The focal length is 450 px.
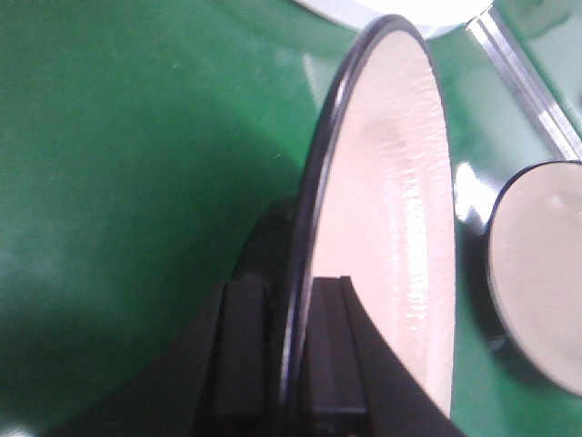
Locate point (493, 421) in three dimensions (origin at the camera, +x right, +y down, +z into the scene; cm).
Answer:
(17.0, 17.9, 36.2)

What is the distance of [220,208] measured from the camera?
0.291 meters

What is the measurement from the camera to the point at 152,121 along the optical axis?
287 mm

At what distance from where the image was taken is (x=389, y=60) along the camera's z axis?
158 mm

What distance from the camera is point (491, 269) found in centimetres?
37.7

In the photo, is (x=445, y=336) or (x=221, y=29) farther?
(x=221, y=29)

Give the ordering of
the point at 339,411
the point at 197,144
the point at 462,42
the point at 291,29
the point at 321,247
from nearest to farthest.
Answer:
the point at 339,411
the point at 321,247
the point at 197,144
the point at 291,29
the point at 462,42

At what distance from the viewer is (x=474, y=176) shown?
44.6 centimetres

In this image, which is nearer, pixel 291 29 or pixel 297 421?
pixel 297 421

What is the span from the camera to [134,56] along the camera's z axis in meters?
0.295

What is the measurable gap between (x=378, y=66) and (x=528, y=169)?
34.8 centimetres

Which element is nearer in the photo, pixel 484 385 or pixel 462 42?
pixel 484 385

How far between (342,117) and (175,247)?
17.9 cm

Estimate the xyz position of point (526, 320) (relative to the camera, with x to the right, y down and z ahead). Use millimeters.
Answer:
(205, 102, 378)

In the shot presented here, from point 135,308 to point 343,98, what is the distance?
0.183m

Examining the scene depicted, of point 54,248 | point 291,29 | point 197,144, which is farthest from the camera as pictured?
point 291,29

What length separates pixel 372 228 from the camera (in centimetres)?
21.2

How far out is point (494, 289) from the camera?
1.209 feet

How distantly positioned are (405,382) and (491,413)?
1.164ft

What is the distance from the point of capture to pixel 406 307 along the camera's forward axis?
0.797ft

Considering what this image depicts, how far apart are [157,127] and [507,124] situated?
40.4 centimetres

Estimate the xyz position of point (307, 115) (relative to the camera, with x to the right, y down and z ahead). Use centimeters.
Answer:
(2.1, -6.6, 35.3)
